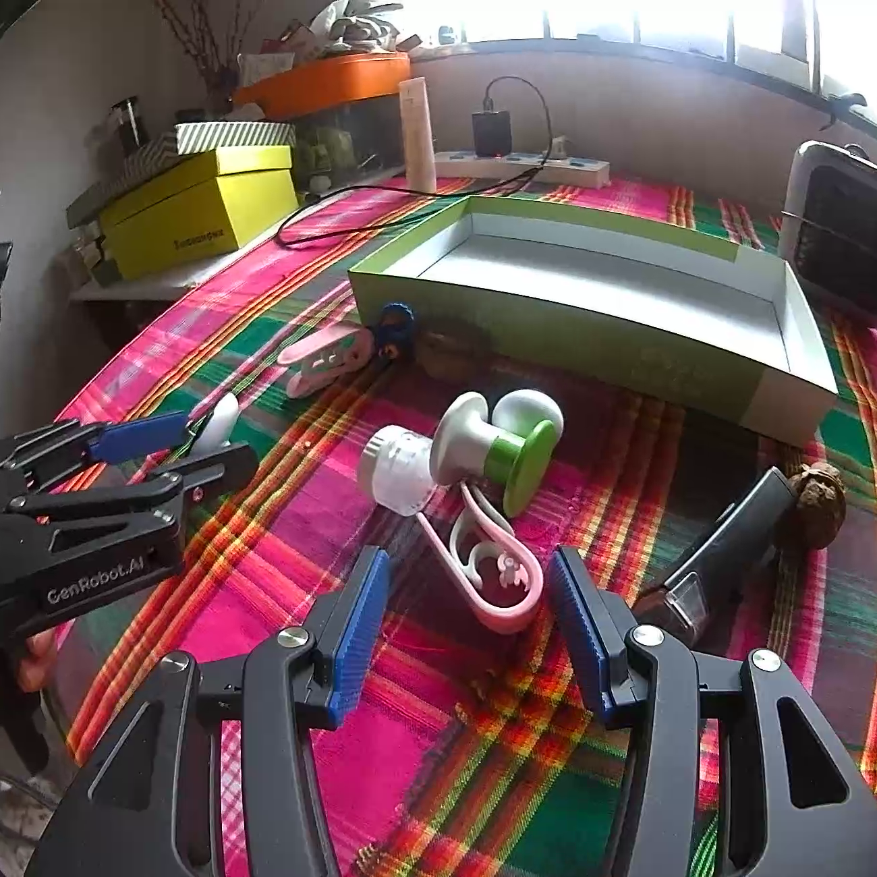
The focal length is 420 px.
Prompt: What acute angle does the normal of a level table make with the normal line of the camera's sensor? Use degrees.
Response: Roughly 42°

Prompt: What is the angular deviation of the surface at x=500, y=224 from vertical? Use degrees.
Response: Roughly 6°

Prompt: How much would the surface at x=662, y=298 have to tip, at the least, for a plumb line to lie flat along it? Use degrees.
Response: Roughly 89°

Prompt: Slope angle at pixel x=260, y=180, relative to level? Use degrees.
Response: Roughly 87°

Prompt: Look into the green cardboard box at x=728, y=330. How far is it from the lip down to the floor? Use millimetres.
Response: Roughly 34 millimeters

